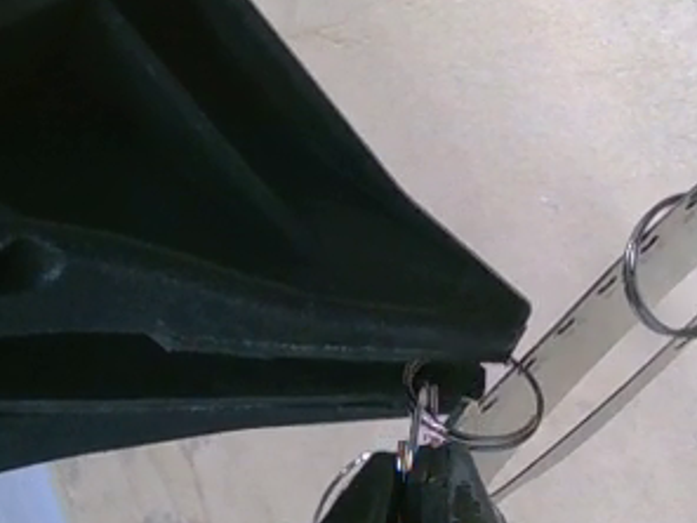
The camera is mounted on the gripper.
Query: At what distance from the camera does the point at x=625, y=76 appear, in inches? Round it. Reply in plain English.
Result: About 12 inches.
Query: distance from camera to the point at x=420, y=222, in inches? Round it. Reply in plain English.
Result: It's about 6 inches away.
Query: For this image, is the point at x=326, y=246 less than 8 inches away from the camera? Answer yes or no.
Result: yes
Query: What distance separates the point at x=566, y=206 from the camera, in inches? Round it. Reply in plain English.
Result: Around 13 inches.
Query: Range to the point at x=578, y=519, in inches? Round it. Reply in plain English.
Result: 14 inches, roughly.
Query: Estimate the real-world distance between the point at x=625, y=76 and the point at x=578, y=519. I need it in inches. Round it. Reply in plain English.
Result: Roughly 6 inches.
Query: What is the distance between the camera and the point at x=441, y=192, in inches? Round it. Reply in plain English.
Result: The camera is 14 inches from the point at x=441, y=192.
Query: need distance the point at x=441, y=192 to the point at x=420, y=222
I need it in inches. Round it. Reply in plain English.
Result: The distance is about 8 inches.
